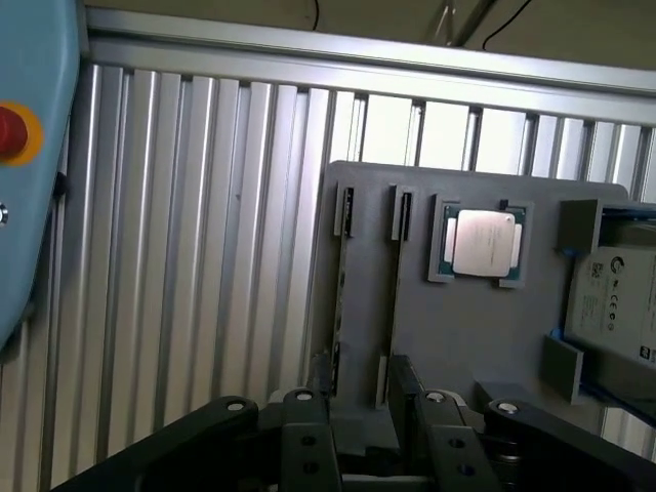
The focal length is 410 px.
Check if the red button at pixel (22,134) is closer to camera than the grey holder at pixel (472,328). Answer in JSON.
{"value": true}

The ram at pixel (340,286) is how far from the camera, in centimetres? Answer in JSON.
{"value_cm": 26.7}

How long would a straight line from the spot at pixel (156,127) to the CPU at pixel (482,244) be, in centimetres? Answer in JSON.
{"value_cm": 23.5}

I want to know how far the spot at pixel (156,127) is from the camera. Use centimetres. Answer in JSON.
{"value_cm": 27.9}

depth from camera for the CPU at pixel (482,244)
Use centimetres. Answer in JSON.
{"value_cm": 26.0}

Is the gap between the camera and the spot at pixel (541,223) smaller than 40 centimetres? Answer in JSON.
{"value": true}

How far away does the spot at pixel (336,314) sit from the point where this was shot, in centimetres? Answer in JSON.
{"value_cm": 26.6}

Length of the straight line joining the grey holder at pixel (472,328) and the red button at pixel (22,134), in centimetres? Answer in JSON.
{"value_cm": 30.3}

